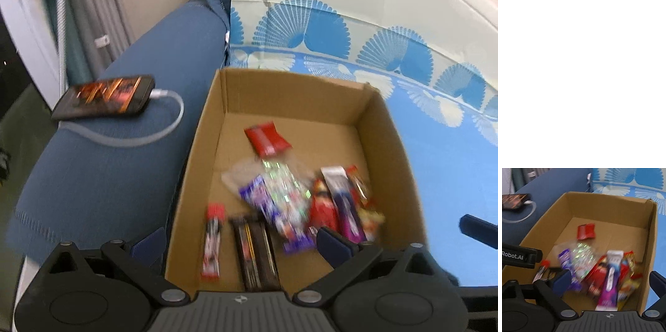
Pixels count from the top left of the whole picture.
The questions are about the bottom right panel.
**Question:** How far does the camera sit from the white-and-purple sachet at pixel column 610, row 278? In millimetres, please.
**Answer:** 282 millimetres

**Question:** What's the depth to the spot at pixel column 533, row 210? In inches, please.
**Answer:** 13.4 inches

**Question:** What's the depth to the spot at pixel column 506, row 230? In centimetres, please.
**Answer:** 33.3 centimetres

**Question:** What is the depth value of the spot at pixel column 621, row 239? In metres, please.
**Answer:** 0.382 metres

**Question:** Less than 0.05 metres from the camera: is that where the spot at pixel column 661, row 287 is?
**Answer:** No

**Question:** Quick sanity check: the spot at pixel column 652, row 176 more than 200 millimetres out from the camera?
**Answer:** Yes

